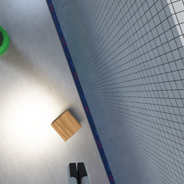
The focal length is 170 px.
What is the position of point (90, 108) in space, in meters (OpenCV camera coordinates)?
(-0.012, 0.119, 1.225)

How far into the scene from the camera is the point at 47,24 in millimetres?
475

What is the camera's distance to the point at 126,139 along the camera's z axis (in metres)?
0.57

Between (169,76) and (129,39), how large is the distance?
0.11 meters

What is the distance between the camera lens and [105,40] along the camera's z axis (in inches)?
17.05

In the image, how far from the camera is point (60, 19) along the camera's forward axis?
1155mm

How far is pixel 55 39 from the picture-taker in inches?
18.83

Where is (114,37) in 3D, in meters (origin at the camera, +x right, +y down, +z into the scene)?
(0.047, -0.118, 0.374)

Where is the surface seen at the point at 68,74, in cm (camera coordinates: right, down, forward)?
(-6.7, -5.0, 48.3)

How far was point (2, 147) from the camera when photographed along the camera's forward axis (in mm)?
450

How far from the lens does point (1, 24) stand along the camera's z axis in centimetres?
45.4

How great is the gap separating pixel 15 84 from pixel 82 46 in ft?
1.21

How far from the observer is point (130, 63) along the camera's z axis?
0.35m

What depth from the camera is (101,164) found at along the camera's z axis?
1.623 feet
